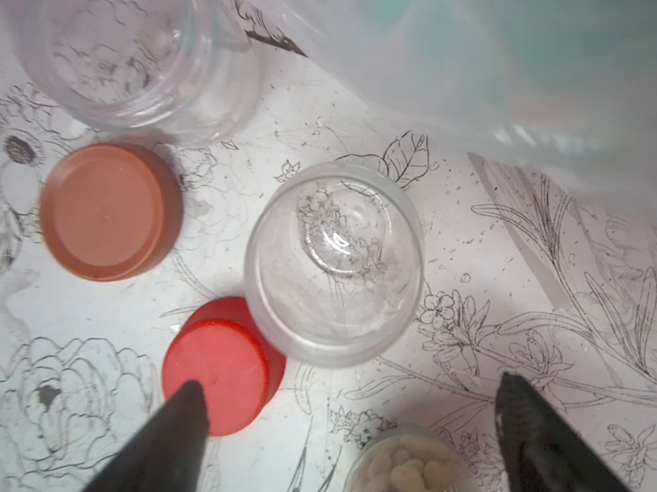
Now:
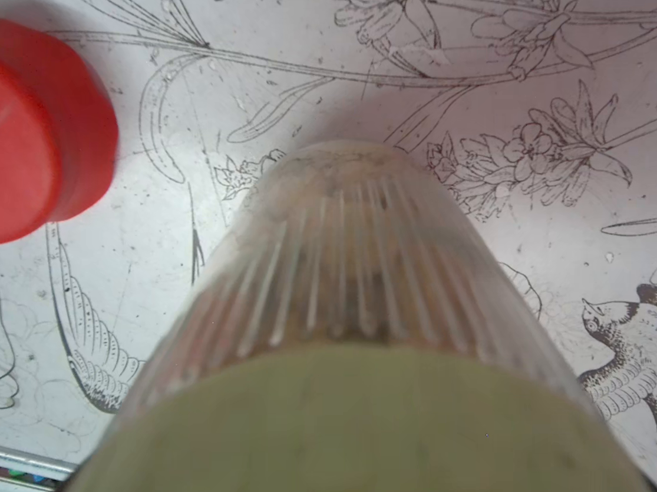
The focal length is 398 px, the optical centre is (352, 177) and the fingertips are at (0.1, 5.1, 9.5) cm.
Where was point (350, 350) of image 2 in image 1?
out of view
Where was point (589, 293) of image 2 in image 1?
out of view
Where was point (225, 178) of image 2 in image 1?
[335, 418]
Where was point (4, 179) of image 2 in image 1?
[235, 400]
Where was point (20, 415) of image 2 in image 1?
out of view
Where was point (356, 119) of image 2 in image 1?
[423, 405]
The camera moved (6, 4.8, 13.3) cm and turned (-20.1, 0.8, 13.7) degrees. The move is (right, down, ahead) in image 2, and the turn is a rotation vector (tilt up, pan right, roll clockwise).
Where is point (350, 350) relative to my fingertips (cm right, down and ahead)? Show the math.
Match in image 1: out of view, so can't triangulate
Depth ≈ 6.1 cm
Right of the camera = (x - centre x) × depth / focal length = (350 - 352) × 6.1 / 398 = 0.0 cm
Down from the camera = (y - centre y) × depth / focal length = (350 - 177) × 6.1 / 398 = 2.7 cm
Offset = (right, down, depth) - fingertips = (0.0, 2.7, 6.1) - (0.1, 5.1, 9.5) = (-0.1, -2.4, -3.4) cm
Would the fingertips close on that exact spot? no
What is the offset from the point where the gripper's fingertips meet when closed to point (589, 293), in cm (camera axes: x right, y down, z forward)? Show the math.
Match in image 1: out of view, so can't triangulate
Depth ≈ 18.3 cm
Right of the camera ≈ 10.9 cm
Down from the camera ≈ 5.0 cm
Offset = (right, down, depth) - fingertips = (10.9, 5.0, 18.3) - (0.1, 5.1, 9.5) = (10.8, -0.1, 8.8) cm
Would the fingertips close on that exact spot? no
